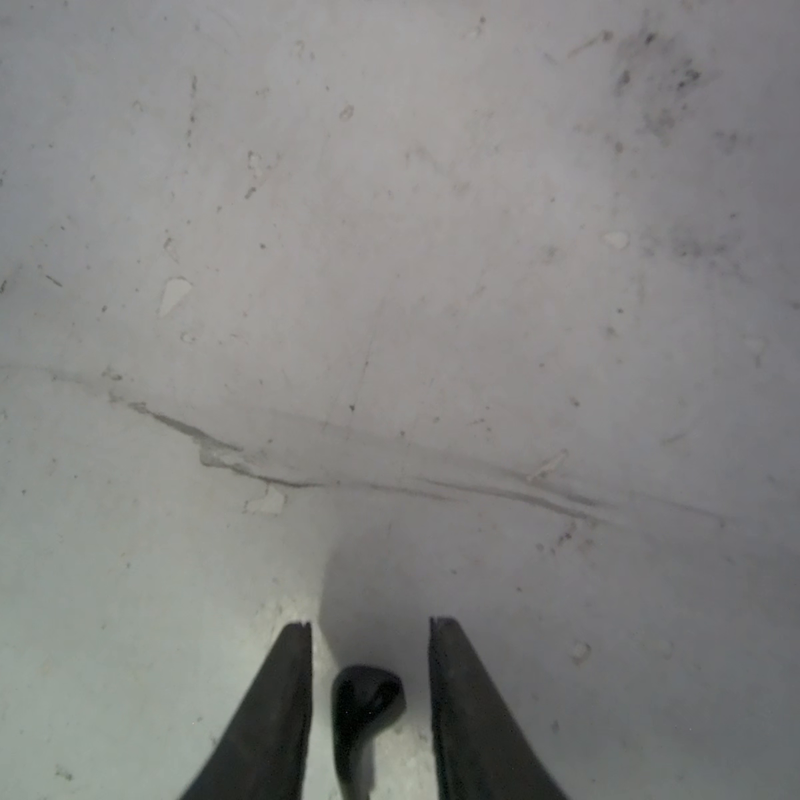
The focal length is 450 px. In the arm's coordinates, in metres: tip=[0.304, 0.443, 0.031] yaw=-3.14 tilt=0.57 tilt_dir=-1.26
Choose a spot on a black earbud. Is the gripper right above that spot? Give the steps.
Black earbud: pixel (367, 700)
Going straight down, the gripper lands at: (376, 626)
Offset right in the picture ≈ -0.002 m
Offset up in the picture ≈ -0.016 m
Picture right, in the arm's axes = (cos(yaw), sin(yaw)) = (cos(-3.14), sin(-3.14)) = (-1.000, -0.002)
Picture up, in the arm's axes = (-sin(yaw), cos(yaw)) = (0.002, -1.000)
Move = offset right · picture right + offset up · picture up = -0.002 · (-1.000, -0.002) + (-0.016) · (0.002, -1.000) = (0.002, 0.016) m
Target = tip + move = (0.304, 0.443) + (0.002, 0.016) = (0.306, 0.459) m
Distance to move = √(0.002² + 0.016²) = 0.016 m
Lined up (within 0.02 m)? 0.016 < 0.02, so yes
